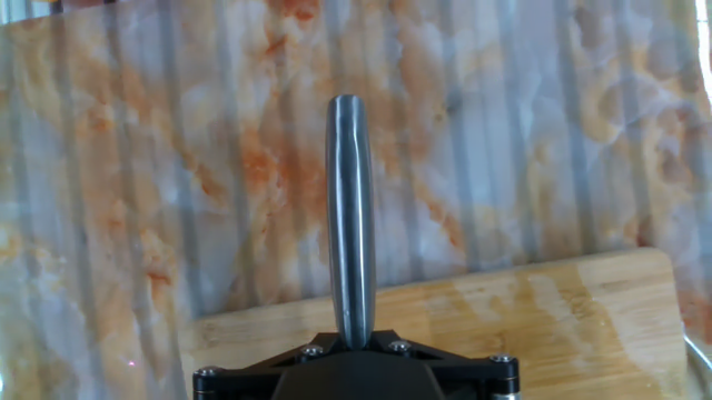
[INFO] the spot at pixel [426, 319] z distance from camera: 34.1 cm
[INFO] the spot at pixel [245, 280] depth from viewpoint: 36.4 cm
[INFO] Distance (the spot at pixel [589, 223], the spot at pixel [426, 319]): 13.2 cm
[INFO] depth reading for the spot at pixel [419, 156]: 35.8 cm
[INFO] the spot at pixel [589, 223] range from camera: 35.2 cm
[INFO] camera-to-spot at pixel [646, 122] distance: 35.1 cm
